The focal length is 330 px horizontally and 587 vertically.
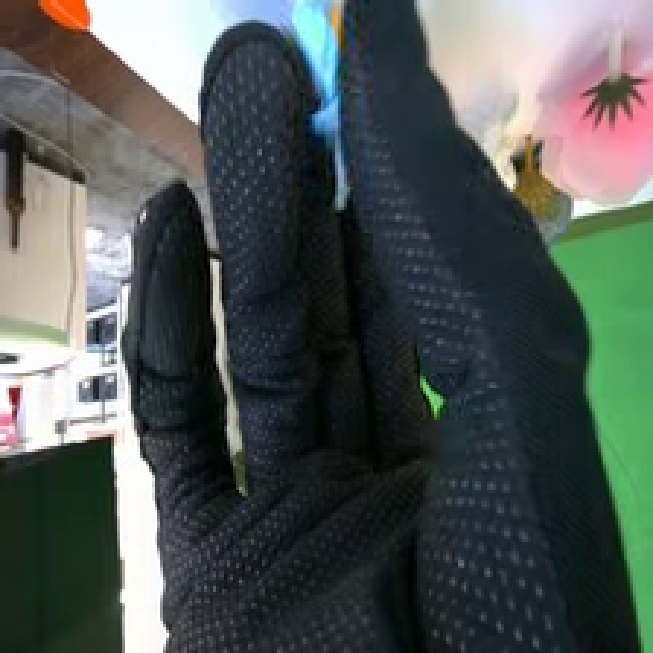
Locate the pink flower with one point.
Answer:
[601, 123]

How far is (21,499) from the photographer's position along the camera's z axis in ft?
1.530
